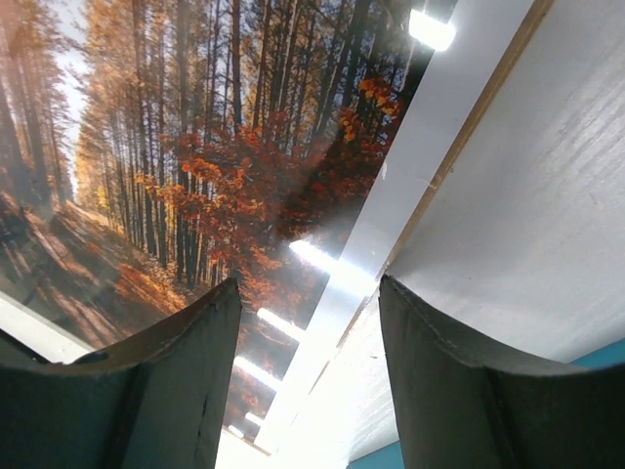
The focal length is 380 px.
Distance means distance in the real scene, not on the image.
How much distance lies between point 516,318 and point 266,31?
132 mm

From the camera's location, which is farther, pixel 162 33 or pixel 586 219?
pixel 162 33

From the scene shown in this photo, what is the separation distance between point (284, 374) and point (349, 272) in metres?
0.09

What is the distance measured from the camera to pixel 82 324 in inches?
11.19

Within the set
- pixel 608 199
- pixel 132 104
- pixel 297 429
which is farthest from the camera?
pixel 297 429

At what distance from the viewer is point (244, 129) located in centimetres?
13.9

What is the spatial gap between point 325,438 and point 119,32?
0.24 meters

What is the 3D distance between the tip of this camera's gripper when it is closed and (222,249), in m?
0.05

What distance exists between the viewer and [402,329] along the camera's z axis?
0.11 m

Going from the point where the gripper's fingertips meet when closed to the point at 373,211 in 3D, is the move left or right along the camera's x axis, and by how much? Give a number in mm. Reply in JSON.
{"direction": "right", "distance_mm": 24}

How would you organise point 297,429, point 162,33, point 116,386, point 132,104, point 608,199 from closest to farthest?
point 116,386
point 608,199
point 162,33
point 132,104
point 297,429

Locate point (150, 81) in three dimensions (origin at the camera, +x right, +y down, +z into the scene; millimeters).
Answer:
(-62, -60, 144)

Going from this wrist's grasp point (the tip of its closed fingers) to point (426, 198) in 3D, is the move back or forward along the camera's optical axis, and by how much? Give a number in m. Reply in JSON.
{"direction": "back", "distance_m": 0.024}

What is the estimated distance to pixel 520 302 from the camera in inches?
5.19

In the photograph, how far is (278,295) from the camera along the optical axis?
0.589 feet

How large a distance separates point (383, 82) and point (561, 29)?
4.5 cm

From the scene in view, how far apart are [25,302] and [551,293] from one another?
0.36 metres

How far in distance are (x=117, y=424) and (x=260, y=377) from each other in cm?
17.9

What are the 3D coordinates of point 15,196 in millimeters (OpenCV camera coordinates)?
(-180, -25, 225)

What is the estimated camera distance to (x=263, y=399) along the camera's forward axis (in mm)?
238

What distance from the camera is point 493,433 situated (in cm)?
5.5

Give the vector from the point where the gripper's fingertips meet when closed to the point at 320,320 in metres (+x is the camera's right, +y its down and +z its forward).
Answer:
(0.006, 0.022, 0.028)

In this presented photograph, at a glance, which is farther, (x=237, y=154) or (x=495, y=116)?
(x=237, y=154)

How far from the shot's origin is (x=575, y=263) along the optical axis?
0.12 meters

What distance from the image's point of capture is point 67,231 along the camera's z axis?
0.22 m

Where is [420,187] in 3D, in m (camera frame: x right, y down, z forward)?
(0.037, -0.017, 0.124)

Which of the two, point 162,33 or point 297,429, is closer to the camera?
point 162,33
